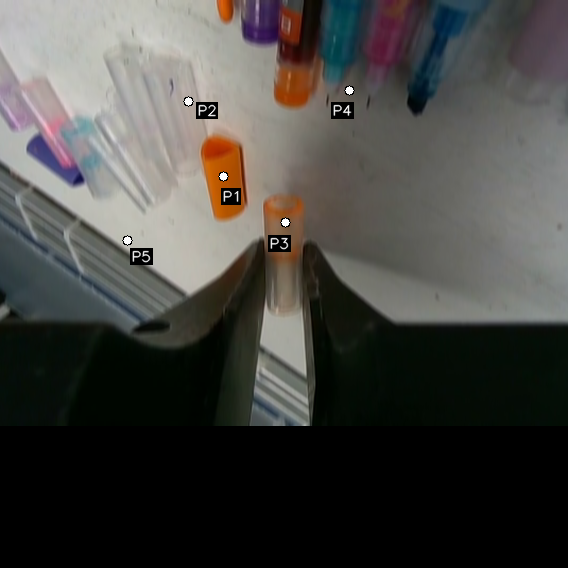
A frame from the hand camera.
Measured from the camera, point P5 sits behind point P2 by 11.9 cm.
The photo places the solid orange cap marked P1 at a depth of 14.2 cm.
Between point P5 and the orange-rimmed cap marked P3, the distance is 15.1 cm.
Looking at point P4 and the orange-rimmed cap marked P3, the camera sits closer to point P4.
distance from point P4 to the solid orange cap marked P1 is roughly 5.6 cm
